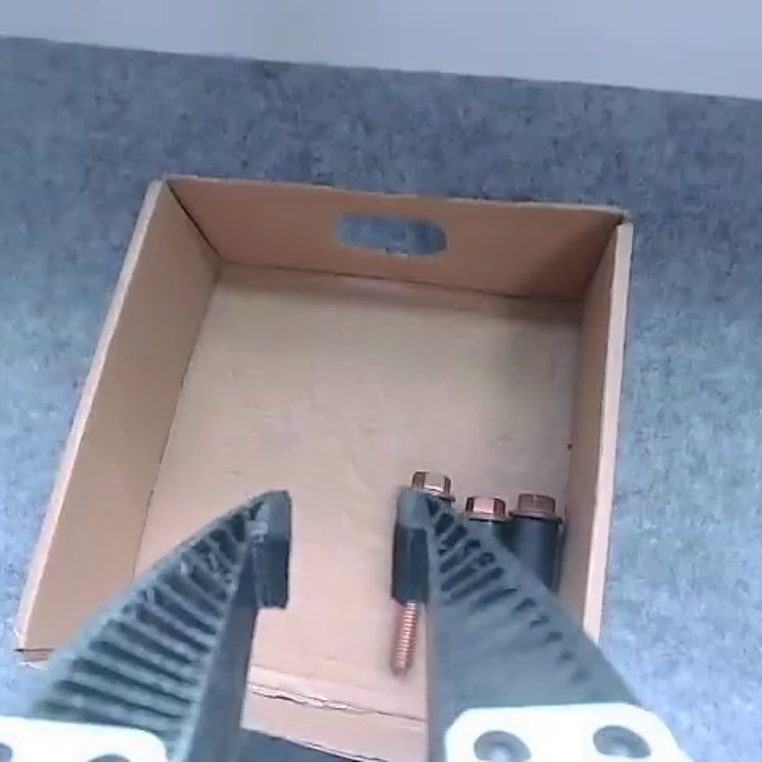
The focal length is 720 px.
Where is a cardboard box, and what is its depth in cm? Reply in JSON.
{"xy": [273, 353], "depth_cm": 33.6}
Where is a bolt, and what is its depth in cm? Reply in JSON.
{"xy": [411, 618], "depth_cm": 28.1}
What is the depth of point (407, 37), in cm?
35.6
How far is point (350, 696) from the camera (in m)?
0.280
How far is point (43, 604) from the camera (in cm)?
25.2
